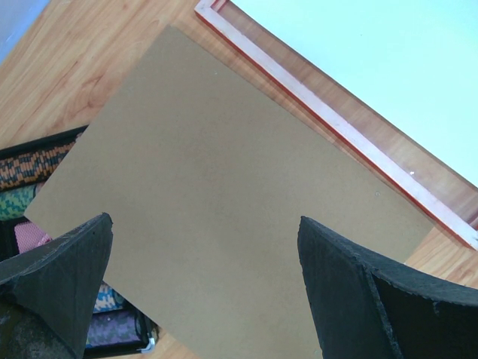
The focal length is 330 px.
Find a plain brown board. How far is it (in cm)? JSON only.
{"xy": [205, 170], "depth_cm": 40.2}
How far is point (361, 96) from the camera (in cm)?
39.4
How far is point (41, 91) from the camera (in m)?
0.47
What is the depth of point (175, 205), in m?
0.40
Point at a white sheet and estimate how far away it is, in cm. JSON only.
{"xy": [420, 56], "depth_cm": 38.2}
